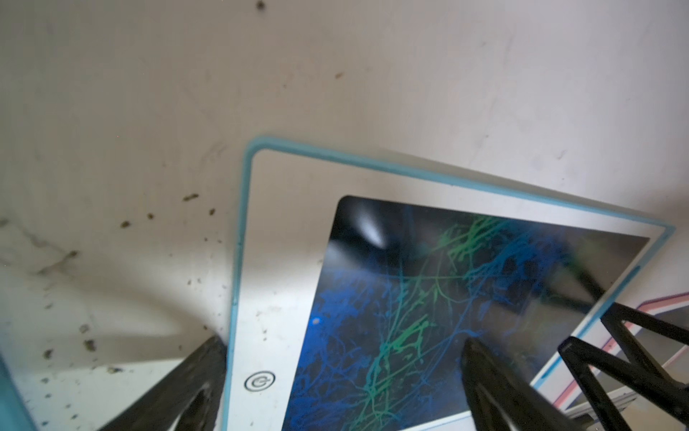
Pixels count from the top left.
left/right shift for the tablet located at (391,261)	Right: 21mm.
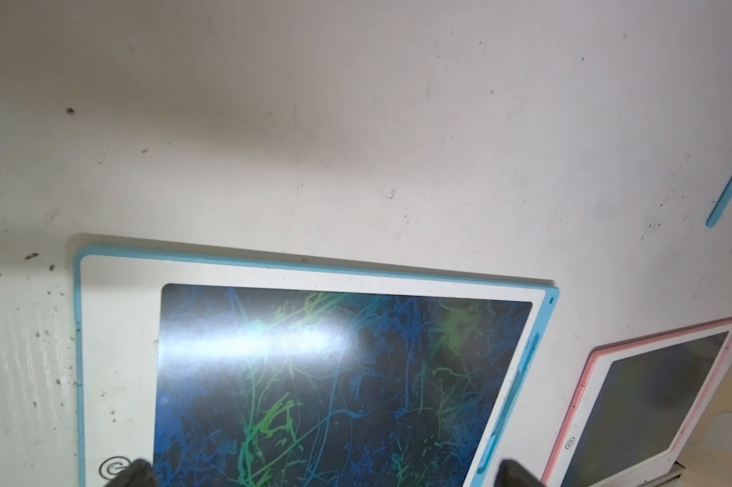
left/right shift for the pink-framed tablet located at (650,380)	Right: 348mm.
